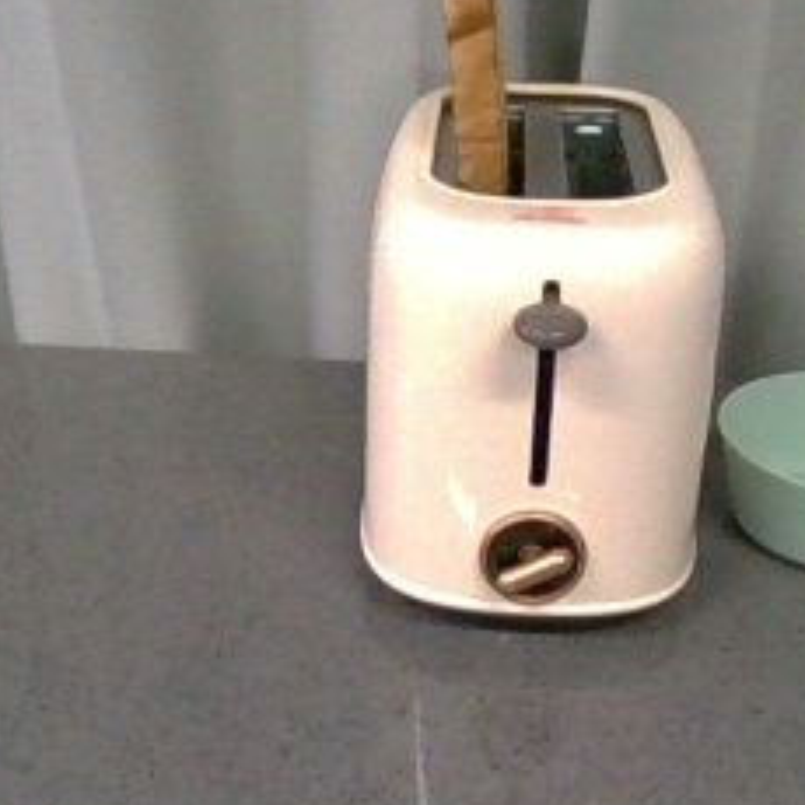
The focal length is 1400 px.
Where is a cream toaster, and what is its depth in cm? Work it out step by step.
Position in the image: (540, 320)
Endpoints: (368, 345), (714, 358)
Apparent size = √((714 − 368)² + (358 − 345)²) = 346 px
True size ≈ 12.4 cm
Depth = focal length × true size ÷ apparent size = 1400 × 12.4 ÷ 346 = 50.2 cm
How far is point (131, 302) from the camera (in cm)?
77.0
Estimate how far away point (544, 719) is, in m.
0.511
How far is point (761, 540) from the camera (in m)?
0.603
